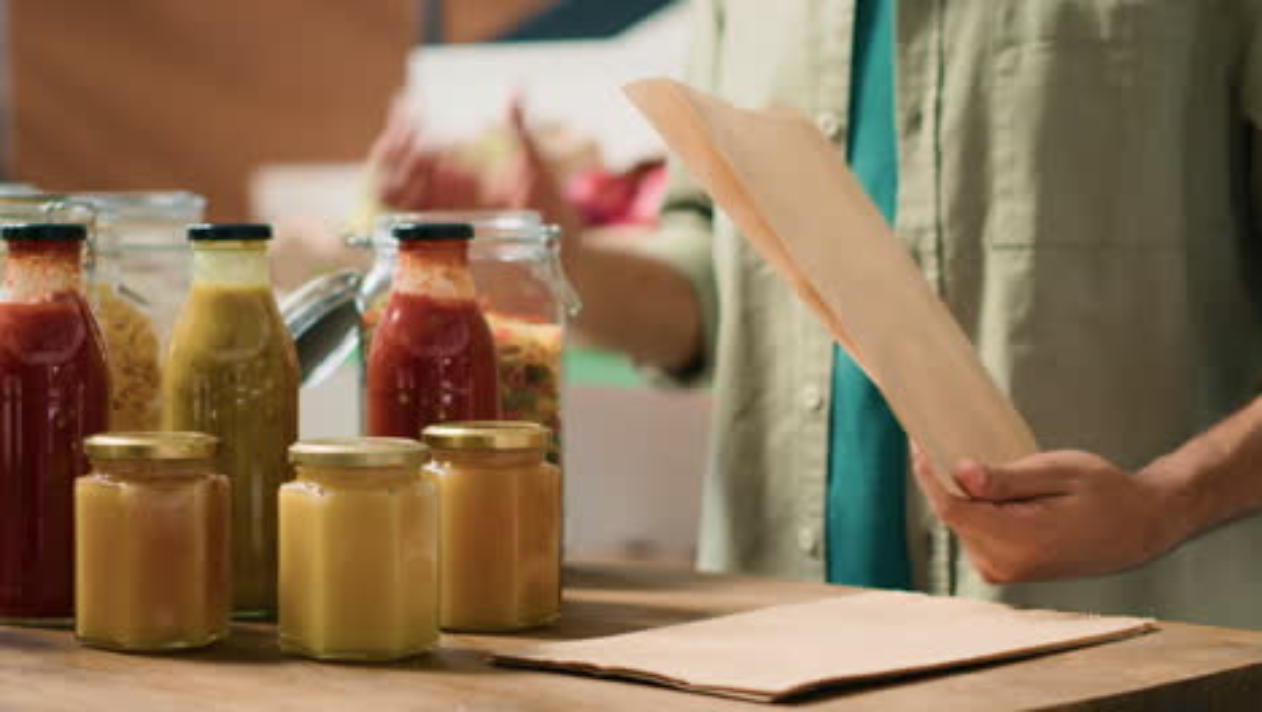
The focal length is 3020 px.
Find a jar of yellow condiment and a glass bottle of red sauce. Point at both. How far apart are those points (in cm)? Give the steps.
Jar of yellow condiment: pixel (152, 543), depth ≈ 140.4 cm
Glass bottle of red sauce: pixel (430, 338), depth ≈ 154.1 cm
Gap in the image plane ≈ 15.4 cm
Depth gap = 154.1 - 140.4 = 13.7 cm
Distance = √(gap in the image plane² + depth gap²) = √(15.4² + 13.7²) = 20.6 cm
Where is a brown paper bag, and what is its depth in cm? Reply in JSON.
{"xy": [826, 645], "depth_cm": 139.0}
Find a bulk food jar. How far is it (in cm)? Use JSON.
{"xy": [502, 300], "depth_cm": 169.4}
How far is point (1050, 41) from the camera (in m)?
1.85
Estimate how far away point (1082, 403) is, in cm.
185.7
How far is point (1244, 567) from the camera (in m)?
1.89
